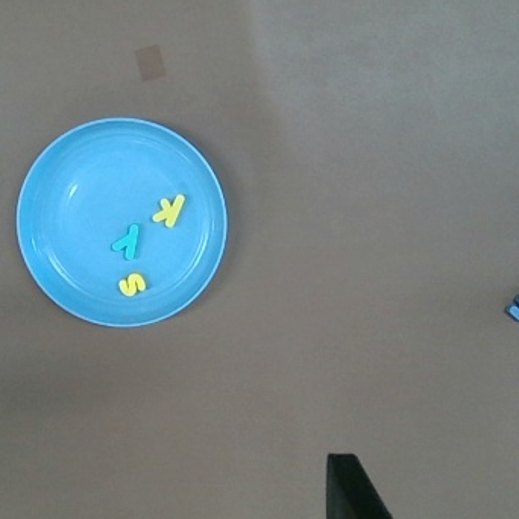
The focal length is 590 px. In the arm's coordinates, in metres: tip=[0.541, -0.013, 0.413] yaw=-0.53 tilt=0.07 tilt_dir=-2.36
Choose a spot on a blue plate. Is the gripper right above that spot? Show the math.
Blue plate: pixel (53, 201)
Going straight down, the gripper lands at: (189, 244)
Offset right in the image ≈ -0.131 m
Offset up in the image ≈ 0.045 m
Image right, in the arm's axes = (cos(yaw), sin(yaw)) = (cos(-0.53), sin(-0.53)) = (0.863, -0.506)
Image up, in the arm's axes = (-sin(yaw), cos(yaw)) = (0.506, 0.863)
Move = offset right × image right + offset up × image up = -0.131 × (0.863, -0.506) + 0.045 × (0.506, 0.863) = (-0.090, 0.105) m
Goal = tip + move = (0.541, -0.013) + (-0.090, 0.105) = (0.451, 0.092) m
Length of the move = √((-0.090)² + 0.105²) = 0.138 m
Lined up (within 0.02 m)? 0.138 ≥ 0.02, so no
